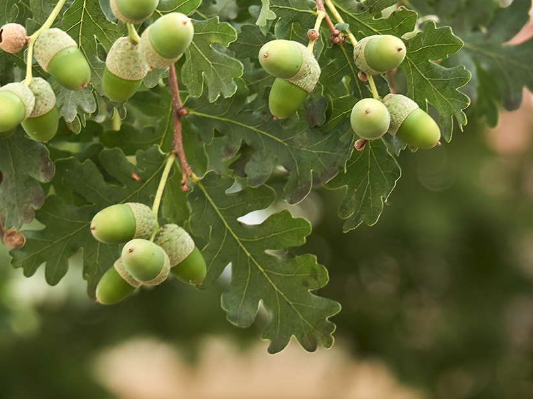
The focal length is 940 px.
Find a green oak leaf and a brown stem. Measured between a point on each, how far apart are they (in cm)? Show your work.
Green oak leaf: at (261, 265), depth ≈ 42.0 cm
Brown stem: at (178, 128), depth ≈ 41.7 cm
Difference in the image plane ≈ 7.2 cm
Depth difference = 42.0 - 41.7 = 0.3 cm
Distance = √(difference in the image plane² + depth difference²) = √(7.2² + 0.3²) = 7.2 cm
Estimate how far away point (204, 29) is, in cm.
37.3
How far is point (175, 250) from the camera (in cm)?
39.0
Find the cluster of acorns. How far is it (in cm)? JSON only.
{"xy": [365, 109], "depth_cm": 35.9}
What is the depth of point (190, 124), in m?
0.442
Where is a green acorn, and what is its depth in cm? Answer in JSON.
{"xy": [123, 223], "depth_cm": 38.0}
